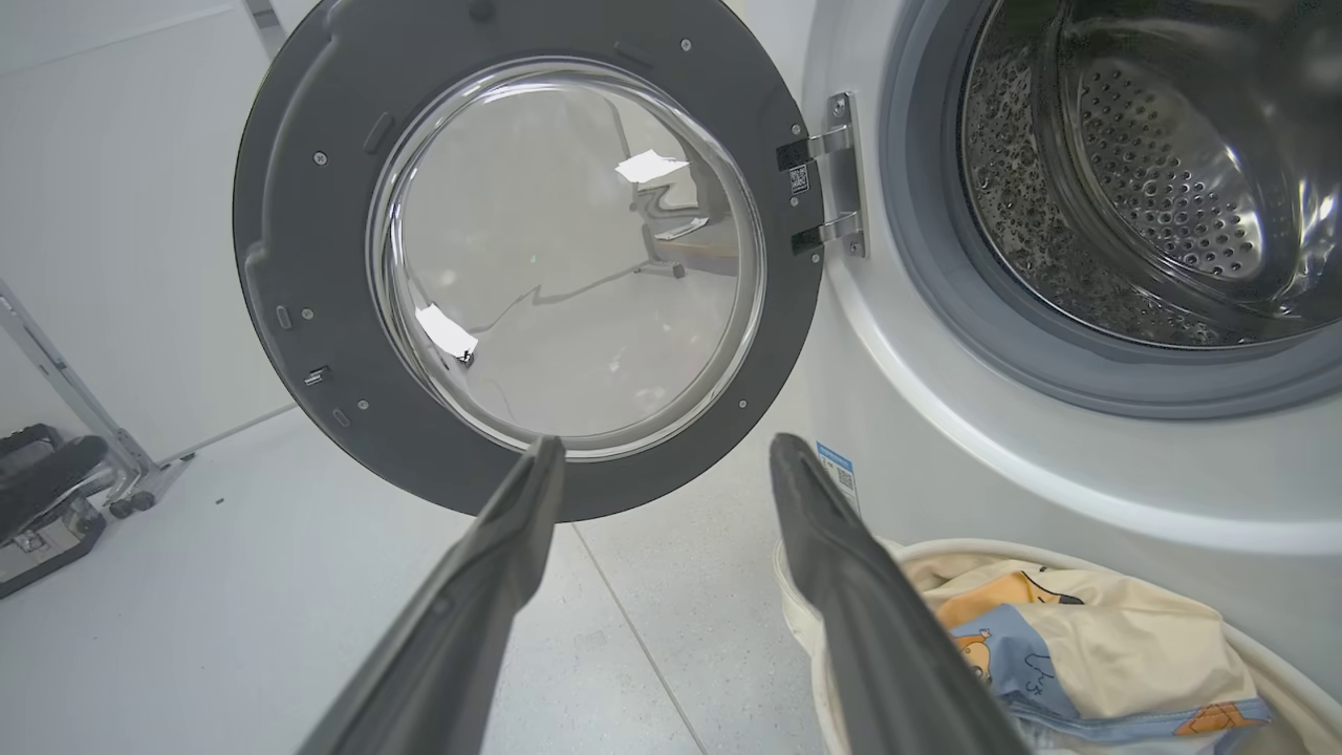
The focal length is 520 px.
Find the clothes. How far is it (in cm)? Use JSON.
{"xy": [1058, 639], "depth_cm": 30.2}
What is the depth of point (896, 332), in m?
0.500
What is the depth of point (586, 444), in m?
0.469
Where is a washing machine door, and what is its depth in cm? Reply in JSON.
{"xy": [314, 261], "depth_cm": 34.6}
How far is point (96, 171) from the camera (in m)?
1.377
